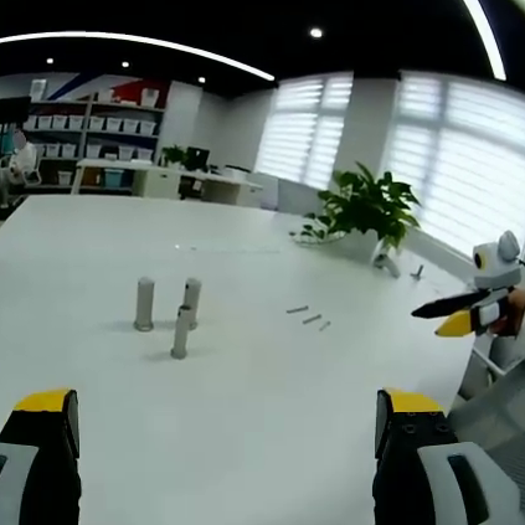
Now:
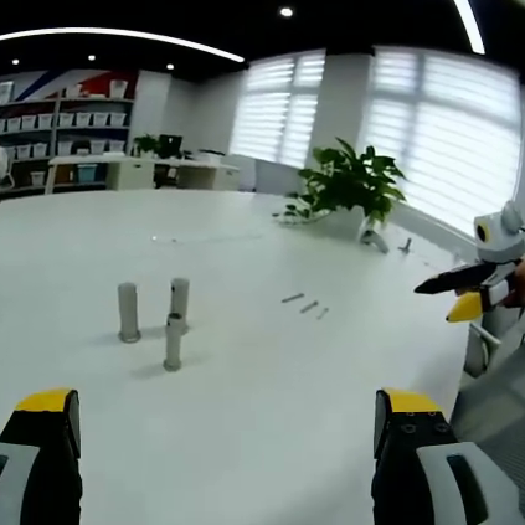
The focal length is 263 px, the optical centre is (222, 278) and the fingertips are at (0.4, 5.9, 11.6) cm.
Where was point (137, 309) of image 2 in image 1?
[152, 303]
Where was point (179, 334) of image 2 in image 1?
[187, 328]
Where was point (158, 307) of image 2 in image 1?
[172, 302]
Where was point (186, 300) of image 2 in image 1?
[197, 299]
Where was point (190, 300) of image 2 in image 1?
[201, 300]
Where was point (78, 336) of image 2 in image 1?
[96, 322]
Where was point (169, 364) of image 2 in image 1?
[176, 353]
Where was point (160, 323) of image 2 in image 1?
[173, 317]
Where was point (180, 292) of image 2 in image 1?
[193, 290]
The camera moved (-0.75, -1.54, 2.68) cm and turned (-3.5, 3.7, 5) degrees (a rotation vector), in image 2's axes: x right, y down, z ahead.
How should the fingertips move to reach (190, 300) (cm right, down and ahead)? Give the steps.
Same point in image 1: (201, 300)
Lens distortion: too large to triangulate
Depth ≈ 36.3 cm
Right of the camera = (x - centre x) · depth / focal length = (190 - 222) · 36.3 / 263 = -4.4 cm
Down from the camera = (y - centre y) · depth / focal length = (300 - 278) · 36.3 / 263 = 3.0 cm
From the fingertips = (right, down, depth) - fingertips = (-4.4, 3.0, 36.3) - (0.4, 5.9, 11.6) = (-4.8, -2.9, 24.7) cm
Between the fingers? no
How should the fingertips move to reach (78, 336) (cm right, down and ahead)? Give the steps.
Same point in image 1: (96, 322)
Lens distortion: too large to triangulate
Depth ≈ 25.9 cm
Right of the camera ≈ -16.2 cm
Down from the camera ≈ 6.6 cm
From the fingertips = (right, down, depth) - fingertips = (-16.2, 6.6, 25.9) - (0.4, 5.9, 11.6) = (-16.6, 0.7, 14.3) cm
Between the fingers? no
